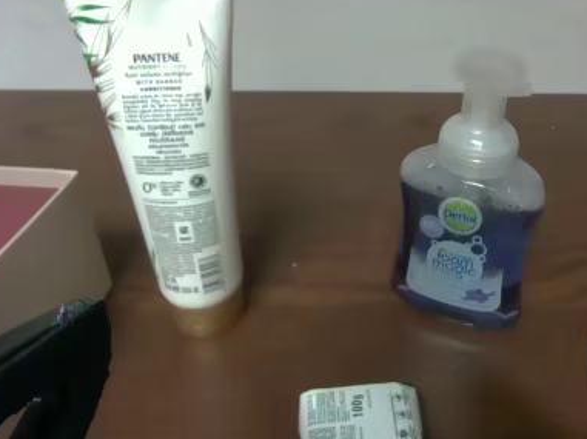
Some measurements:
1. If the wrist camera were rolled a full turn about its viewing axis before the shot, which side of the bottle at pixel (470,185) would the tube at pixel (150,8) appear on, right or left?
left
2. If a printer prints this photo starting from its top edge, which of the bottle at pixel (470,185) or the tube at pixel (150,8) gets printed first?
the tube
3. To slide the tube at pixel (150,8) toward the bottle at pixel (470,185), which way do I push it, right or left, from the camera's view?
right
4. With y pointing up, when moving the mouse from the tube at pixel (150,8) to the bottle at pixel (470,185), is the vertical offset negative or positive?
negative
